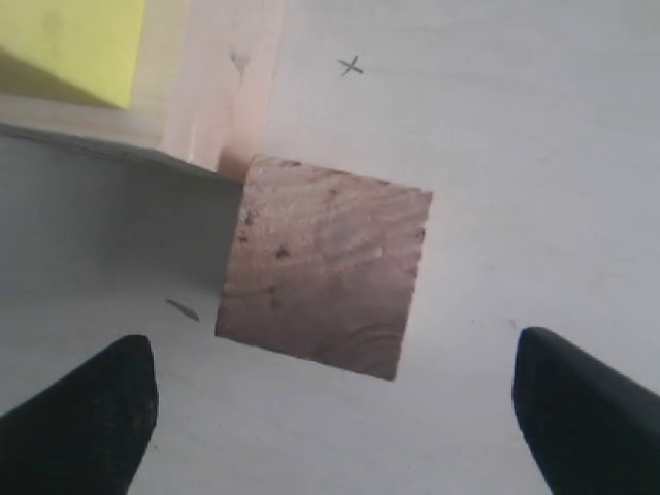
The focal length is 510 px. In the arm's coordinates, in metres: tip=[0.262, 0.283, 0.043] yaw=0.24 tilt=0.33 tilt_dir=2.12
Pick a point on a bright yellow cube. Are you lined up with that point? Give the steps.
Bright yellow cube: pixel (67, 51)
Spot straight below the gripper: (337, 357)
Gap right in the image ≈ -0.045 m
Gap up in the image ≈ 0.065 m
Image right, in the arm's axes = (cos(yaw), sin(yaw)) = (cos(0.24), sin(0.24)) = (0.971, 0.238)
Image up, in the arm's axes = (-sin(yaw), cos(yaw)) = (-0.238, 0.971)
Move = gap right × image right + gap up × image up = -0.045 × (0.971, 0.238) + 0.065 × (-0.238, 0.971) = (-0.059, 0.052) m
Target = tip + move = (0.262, 0.283) + (-0.059, 0.052) = (0.203, 0.335) m
Length of the move = √((-0.059)² + 0.052²) = 0.079 m
Lined up (within 0.02 m)? 0.079 ≥ 0.02, so no
